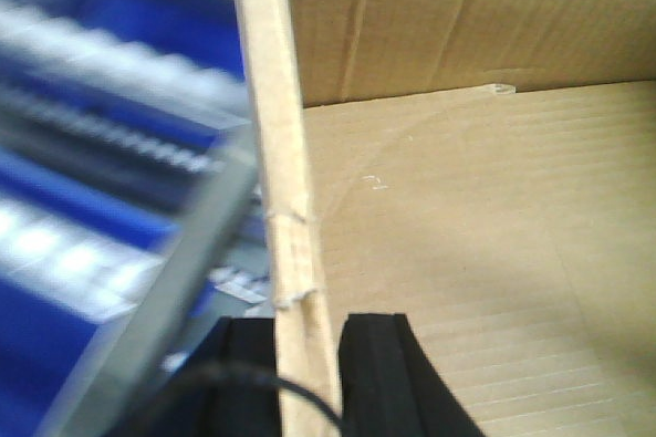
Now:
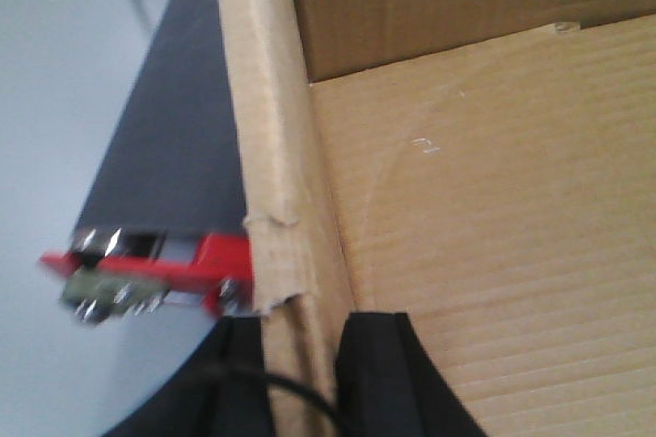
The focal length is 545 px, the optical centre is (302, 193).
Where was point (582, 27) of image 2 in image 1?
[517, 90]
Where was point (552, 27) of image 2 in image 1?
[492, 87]
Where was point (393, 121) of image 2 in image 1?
[347, 159]
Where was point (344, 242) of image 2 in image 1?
hidden
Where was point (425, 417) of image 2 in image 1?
on the gripper
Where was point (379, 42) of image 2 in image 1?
[340, 84]
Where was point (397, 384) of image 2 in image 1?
on the gripper
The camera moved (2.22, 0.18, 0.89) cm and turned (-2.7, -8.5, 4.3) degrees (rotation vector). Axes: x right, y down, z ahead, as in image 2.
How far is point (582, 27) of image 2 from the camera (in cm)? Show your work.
Match in image 1: (517, 90)
Lens distortion: small
Without the rotation = (517, 90) rotated by (2.7, 8.5, -4.3) degrees = (610, 34)
Disparity in x = 610 - 582 = 28 px
Pixels from centre = 610 - 302 = 308 px
Depth = (focal length · move right - pixels from centre · move ahead) / disparity = (545 · 2.22 - 308 · 0.89) / 28 = (1209.9 - 274.12) / 28 = 935.78 / 28 = 33.4 cm
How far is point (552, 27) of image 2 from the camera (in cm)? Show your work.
Match in image 1: (492, 87)
Lens distortion: small
Without the rotation = (492, 87) rotated by (2.7, 8.5, -4.3) degrees = (581, 34)
Disparity in x = 581 - 552 = 29 px
Pixels from centre = 581 - 302 = 279 px
Depth = (focal length · move right - pixels from centre · move ahead) / disparity = (545 · 2.22 - 279 · 0.89) / 29 = (1209.9 - 248.31) / 29 = 961.59 / 29 = 33.2 cm
